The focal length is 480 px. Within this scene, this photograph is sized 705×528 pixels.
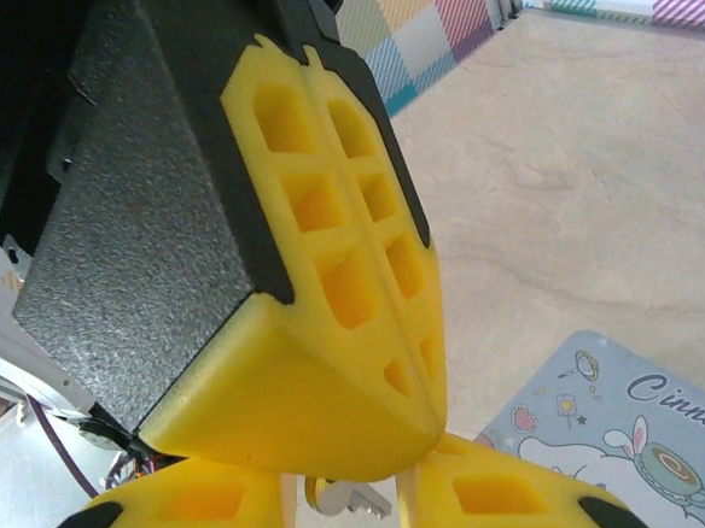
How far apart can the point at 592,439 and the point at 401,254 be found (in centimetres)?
27.0

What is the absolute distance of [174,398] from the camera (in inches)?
2.36

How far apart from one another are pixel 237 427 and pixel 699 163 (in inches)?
21.00

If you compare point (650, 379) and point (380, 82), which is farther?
point (380, 82)

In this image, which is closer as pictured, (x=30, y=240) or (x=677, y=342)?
(x=30, y=240)

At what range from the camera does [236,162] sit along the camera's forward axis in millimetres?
53

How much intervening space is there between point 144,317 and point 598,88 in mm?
646

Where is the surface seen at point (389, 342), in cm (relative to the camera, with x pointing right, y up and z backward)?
(0.5, -1.1, -6.7)

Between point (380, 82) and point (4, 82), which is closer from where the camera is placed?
point (4, 82)

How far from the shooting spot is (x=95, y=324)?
0.065 metres

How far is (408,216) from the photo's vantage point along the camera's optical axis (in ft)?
0.282

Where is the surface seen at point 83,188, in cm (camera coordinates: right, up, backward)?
(-3.5, 1.0, -6.0)

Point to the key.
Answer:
[356,500]

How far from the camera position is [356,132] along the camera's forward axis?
82 millimetres

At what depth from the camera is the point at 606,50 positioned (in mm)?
609

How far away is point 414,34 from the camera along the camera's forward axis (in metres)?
0.771

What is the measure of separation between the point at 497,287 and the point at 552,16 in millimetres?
482

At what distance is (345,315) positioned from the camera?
67mm
